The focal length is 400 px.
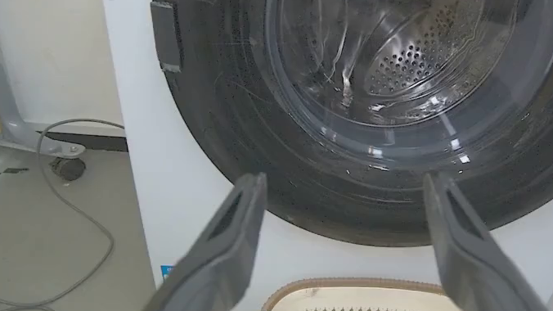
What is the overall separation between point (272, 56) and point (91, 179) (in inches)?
30.27

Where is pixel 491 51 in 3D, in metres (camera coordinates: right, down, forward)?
(0.254, -0.126, 0.441)

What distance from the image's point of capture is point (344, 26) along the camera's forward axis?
44.7 cm

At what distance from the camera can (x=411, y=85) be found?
18.77 inches

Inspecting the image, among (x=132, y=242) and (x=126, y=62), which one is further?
(x=132, y=242)

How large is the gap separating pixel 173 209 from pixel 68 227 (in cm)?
47.2

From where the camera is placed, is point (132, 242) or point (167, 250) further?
point (132, 242)

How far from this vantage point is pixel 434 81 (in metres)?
0.471

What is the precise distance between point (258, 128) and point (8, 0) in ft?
2.824

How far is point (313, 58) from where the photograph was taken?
0.460 meters

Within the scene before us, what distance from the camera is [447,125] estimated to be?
48.5 centimetres

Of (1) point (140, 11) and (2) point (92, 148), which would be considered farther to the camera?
(2) point (92, 148)

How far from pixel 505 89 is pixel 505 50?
0.047 meters

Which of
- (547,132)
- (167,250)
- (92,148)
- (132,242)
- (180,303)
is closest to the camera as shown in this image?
(180,303)

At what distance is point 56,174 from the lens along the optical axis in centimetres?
106.8

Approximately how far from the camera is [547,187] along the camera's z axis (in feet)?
1.399

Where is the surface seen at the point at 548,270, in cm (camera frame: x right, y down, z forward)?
(40.9, 17.6, 54.0)

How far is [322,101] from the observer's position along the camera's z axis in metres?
0.482

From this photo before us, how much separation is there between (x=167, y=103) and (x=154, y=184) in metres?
0.115

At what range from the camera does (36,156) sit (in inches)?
45.15

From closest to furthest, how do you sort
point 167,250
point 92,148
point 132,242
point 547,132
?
point 547,132
point 167,250
point 132,242
point 92,148

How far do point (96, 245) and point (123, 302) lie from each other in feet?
0.563

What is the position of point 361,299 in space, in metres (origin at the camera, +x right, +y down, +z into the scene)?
(0.119, 0.205, 0.555)
